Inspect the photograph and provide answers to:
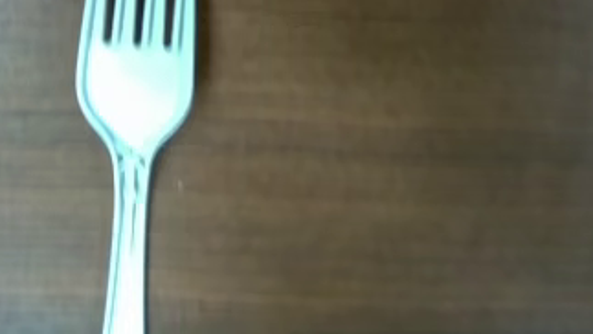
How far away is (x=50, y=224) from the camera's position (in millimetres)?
153

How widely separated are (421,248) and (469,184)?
2.2cm

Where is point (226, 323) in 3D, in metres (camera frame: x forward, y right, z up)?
(0.169, -0.020, -0.045)

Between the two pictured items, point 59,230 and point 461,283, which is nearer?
point 59,230

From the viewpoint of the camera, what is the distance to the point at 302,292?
170 mm

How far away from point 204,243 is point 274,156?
30mm

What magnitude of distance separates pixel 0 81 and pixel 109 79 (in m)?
0.031

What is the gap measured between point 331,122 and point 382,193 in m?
0.025

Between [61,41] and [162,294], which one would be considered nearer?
[61,41]

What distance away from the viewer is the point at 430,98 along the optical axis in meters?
0.162

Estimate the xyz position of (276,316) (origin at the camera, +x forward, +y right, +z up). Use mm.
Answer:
(171, -6, -43)

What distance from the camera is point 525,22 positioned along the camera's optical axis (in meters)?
0.161

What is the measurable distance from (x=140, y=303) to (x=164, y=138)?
0.051 meters

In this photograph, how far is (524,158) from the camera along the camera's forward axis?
6.72 inches

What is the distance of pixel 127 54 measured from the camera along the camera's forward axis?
0.448 ft

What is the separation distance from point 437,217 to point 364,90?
42 mm

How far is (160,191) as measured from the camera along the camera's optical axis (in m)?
0.156

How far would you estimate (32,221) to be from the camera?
152 mm

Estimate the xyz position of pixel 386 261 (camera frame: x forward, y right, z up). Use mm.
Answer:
(172, 24, -27)

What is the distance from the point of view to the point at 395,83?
159 mm

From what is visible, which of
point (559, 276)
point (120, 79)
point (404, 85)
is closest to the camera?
point (120, 79)

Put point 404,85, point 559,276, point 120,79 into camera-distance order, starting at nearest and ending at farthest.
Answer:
point 120,79 → point 404,85 → point 559,276
